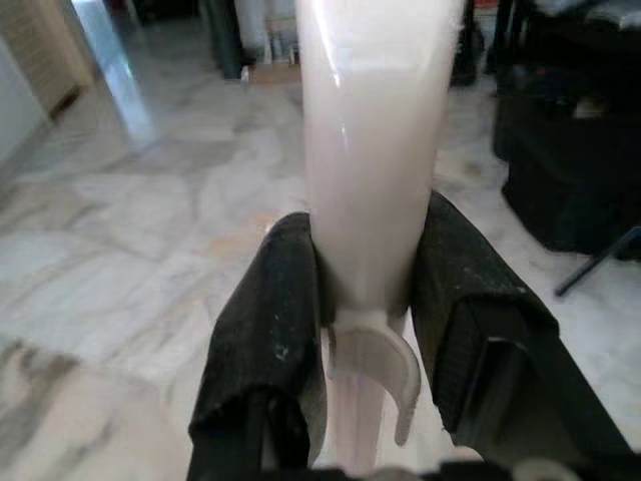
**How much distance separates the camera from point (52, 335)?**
Roughly 1057 mm.

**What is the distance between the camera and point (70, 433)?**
Roughly 868 mm.

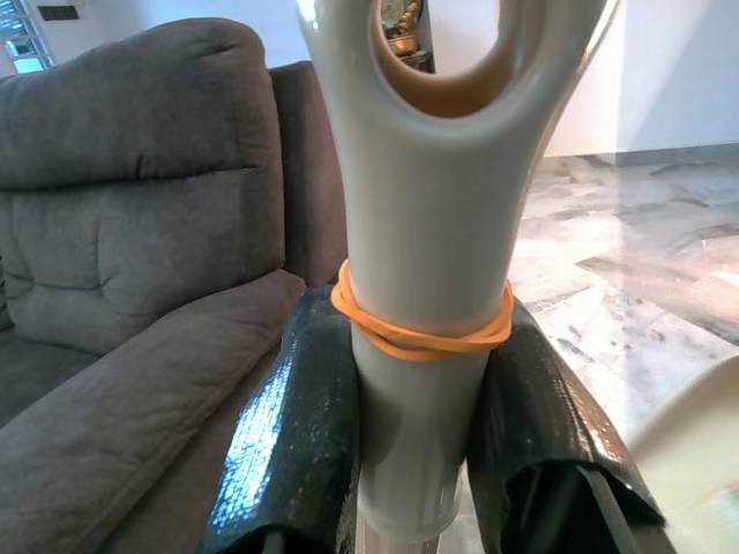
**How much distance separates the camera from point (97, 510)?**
Roughly 459 mm.

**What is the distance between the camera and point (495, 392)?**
Roughly 66 mm.

